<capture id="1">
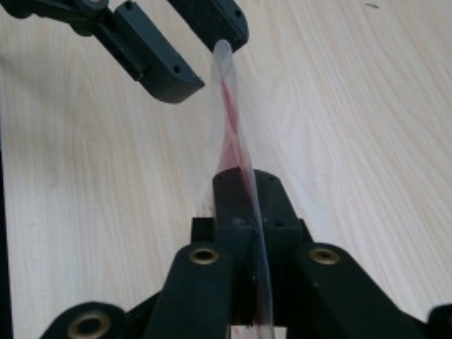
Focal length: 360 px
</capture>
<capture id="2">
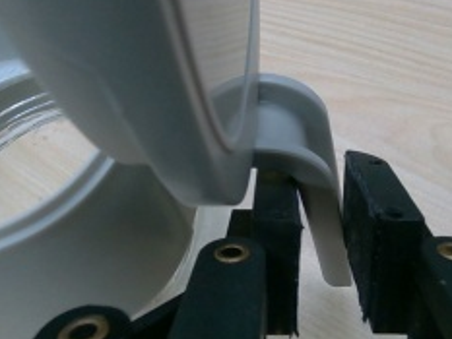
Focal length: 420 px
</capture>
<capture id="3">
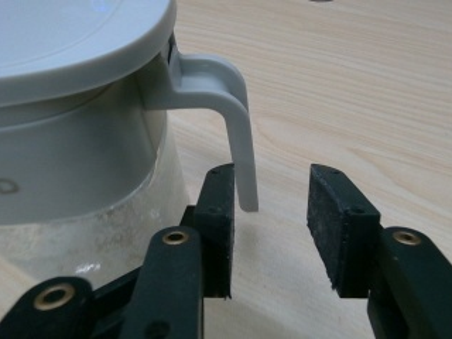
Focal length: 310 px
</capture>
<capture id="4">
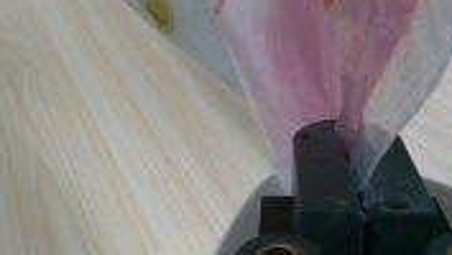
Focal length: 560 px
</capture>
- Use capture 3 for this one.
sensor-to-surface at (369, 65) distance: 27 cm
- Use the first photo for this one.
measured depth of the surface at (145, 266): 26 cm
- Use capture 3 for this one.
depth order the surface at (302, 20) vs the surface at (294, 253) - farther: the surface at (302, 20)
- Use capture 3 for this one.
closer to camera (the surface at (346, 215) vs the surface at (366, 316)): the surface at (346, 215)
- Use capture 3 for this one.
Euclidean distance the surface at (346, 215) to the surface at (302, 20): 32 cm
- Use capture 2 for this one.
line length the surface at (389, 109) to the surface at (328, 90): 3 cm
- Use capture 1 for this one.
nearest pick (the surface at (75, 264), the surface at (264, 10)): the surface at (75, 264)
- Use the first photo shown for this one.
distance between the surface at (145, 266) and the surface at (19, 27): 26 cm
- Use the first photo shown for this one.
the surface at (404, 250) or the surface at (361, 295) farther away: the surface at (404, 250)
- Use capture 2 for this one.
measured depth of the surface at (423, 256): 7 cm
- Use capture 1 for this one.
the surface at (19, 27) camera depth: 33 cm
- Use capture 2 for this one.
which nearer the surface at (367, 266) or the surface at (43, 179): the surface at (367, 266)
